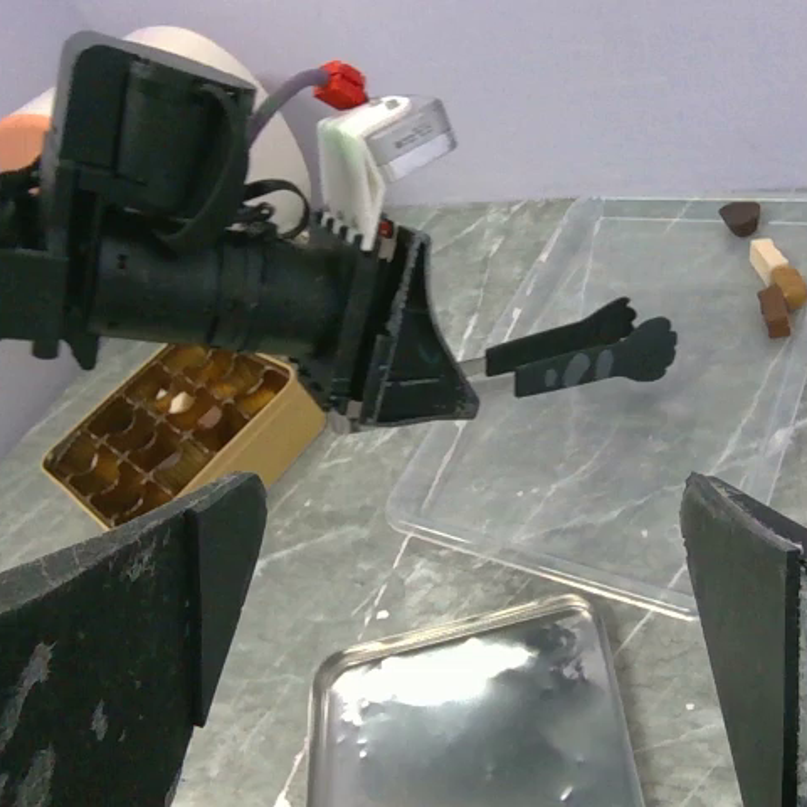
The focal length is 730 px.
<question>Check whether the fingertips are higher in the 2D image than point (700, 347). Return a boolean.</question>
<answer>false</answer>
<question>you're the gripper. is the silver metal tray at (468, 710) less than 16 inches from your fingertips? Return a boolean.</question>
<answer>true</answer>
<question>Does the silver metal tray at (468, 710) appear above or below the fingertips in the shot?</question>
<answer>below</answer>
